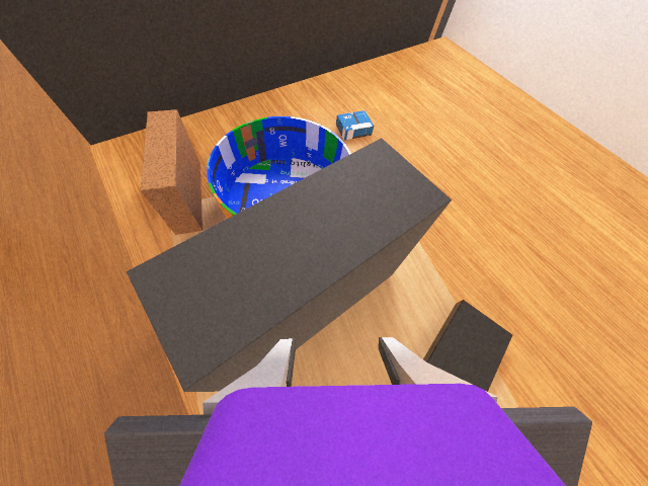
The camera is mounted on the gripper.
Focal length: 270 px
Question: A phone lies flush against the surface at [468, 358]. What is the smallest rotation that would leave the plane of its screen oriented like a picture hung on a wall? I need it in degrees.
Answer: 90

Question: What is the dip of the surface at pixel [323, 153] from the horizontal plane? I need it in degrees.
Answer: 84

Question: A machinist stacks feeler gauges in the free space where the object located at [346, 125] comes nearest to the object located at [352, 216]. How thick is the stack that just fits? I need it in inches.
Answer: 8.3

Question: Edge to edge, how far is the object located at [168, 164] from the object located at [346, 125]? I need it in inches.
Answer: 10.8

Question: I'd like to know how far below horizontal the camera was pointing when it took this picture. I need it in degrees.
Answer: 62

